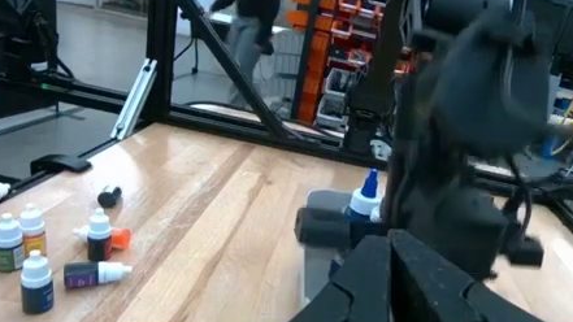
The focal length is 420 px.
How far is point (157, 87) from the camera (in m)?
0.708
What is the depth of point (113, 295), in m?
0.340
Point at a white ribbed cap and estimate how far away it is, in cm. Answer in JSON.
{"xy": [8, 235], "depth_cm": 32.8}
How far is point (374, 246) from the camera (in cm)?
9.2
